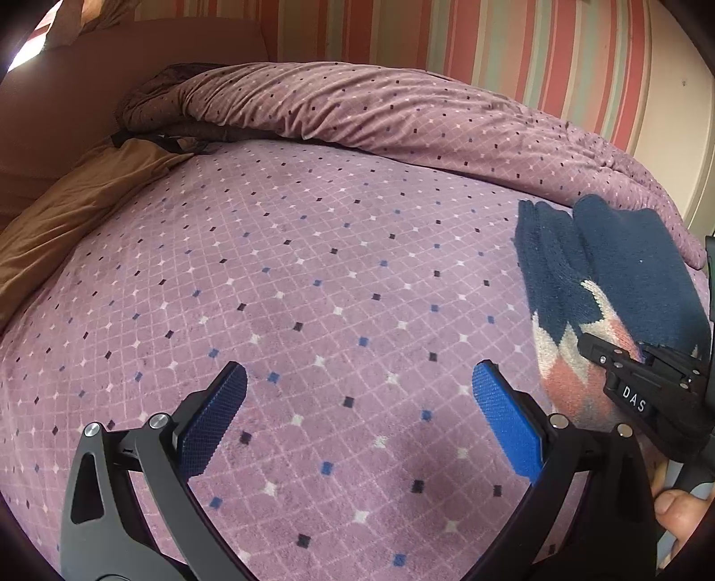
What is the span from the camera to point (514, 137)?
42.3 centimetres

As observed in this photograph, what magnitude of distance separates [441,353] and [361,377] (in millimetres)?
66

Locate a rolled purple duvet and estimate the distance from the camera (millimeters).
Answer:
(402, 116), 441 millimeters

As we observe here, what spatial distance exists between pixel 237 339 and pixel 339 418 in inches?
3.95

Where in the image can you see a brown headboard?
[67,98]

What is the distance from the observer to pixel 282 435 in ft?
0.491

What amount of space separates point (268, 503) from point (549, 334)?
0.226m

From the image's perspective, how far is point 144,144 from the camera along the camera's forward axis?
467 mm

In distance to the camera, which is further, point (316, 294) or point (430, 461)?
point (316, 294)

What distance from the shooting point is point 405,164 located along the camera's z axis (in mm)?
485

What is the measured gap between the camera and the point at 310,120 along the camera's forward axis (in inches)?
18.60

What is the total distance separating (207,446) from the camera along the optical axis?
2.72 inches

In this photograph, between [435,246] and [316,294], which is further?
[435,246]

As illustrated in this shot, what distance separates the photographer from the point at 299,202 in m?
0.355

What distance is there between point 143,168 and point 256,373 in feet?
1.753

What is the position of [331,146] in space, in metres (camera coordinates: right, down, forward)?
(-0.055, -0.303, 0.541)

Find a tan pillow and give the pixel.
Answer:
[75, 214]

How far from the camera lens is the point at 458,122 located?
431 millimetres

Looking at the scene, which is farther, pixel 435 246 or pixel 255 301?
pixel 435 246

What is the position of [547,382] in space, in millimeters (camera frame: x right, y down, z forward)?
(141, 70, 161)
